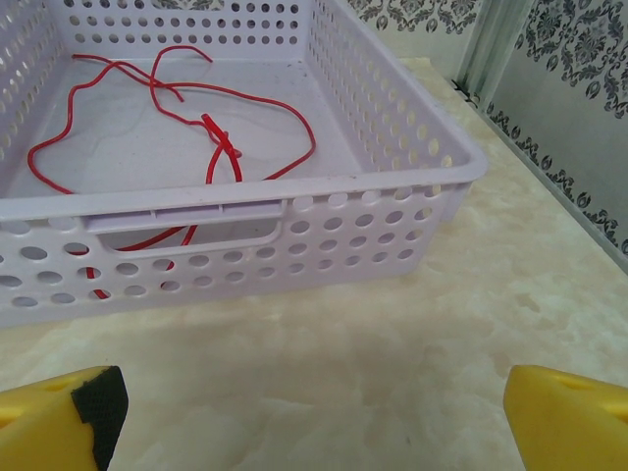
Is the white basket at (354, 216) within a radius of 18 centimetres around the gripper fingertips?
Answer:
Yes.
